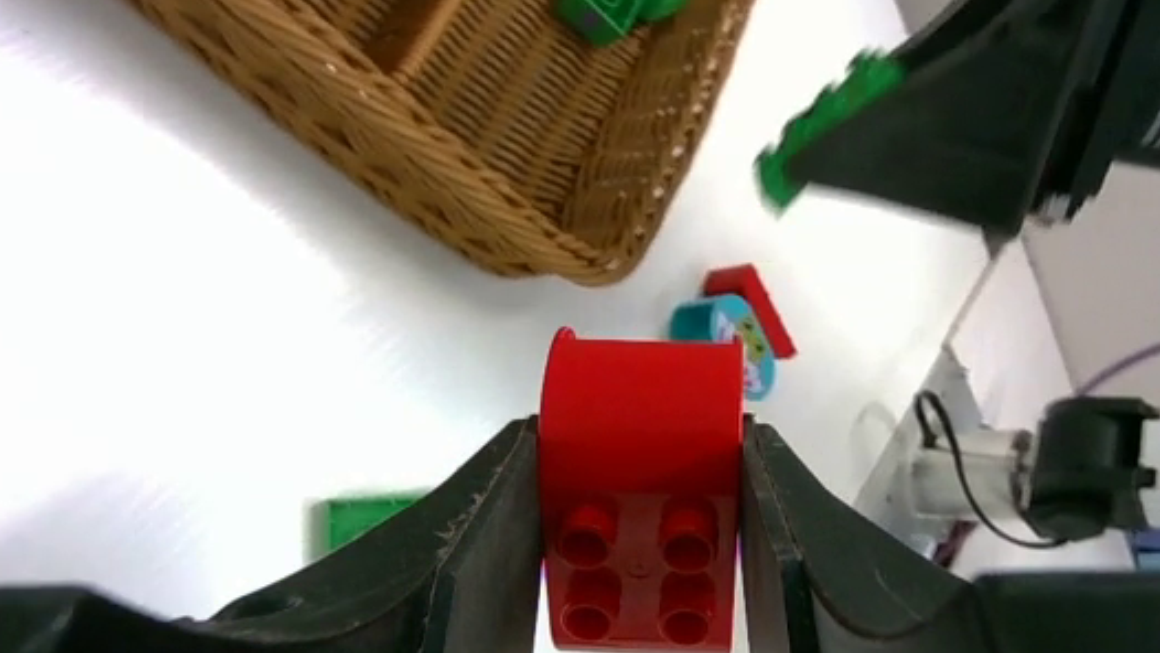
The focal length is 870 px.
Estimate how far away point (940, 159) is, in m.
0.292
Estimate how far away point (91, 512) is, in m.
0.272
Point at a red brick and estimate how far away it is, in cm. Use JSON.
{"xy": [640, 484], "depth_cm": 13.6}
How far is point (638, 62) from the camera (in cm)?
46.1
